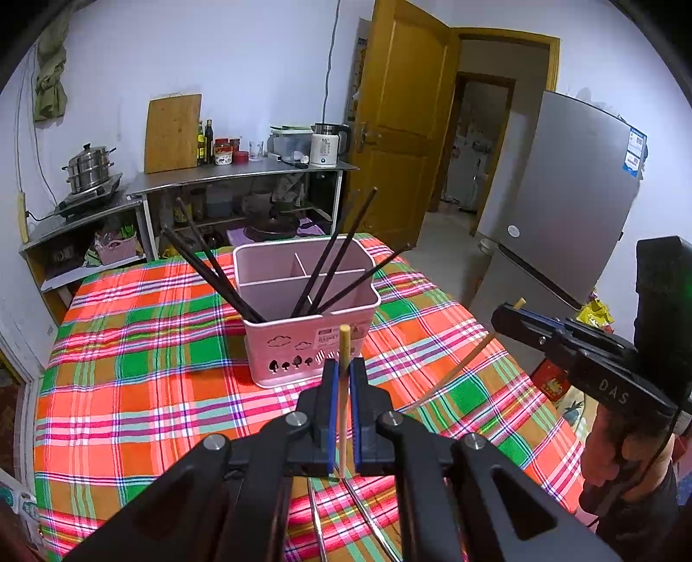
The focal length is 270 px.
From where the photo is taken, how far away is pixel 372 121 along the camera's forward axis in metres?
1.306

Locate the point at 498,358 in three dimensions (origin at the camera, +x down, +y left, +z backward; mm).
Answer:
(98, -253, -367)

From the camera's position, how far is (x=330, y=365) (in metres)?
0.112

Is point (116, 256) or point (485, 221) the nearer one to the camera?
point (116, 256)

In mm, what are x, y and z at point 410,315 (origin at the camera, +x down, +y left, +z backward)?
(30, -113, -432)

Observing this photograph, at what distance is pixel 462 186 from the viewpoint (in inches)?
133.75

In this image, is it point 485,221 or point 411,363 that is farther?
point 485,221

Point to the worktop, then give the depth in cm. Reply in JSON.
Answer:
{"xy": [130, 389], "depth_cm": 24.4}

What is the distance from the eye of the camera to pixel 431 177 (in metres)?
1.864

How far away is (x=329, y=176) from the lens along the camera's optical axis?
150.8cm

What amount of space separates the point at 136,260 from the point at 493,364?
1373 millimetres

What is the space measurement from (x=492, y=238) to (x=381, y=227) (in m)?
1.641

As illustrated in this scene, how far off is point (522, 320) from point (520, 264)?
1.060m

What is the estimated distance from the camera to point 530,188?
828mm

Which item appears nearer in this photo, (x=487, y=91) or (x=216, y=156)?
(x=216, y=156)

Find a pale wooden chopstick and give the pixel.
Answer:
[344, 381]

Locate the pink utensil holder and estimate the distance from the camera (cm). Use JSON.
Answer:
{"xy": [309, 322], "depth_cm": 25.8}

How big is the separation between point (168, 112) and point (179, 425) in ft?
5.028

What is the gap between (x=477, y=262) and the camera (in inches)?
90.57

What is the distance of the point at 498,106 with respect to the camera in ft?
7.091
